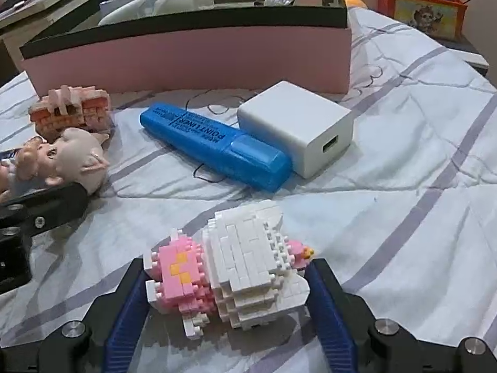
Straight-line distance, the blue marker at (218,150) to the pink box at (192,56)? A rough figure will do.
9 centimetres.
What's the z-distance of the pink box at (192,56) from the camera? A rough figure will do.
21 centimetres.
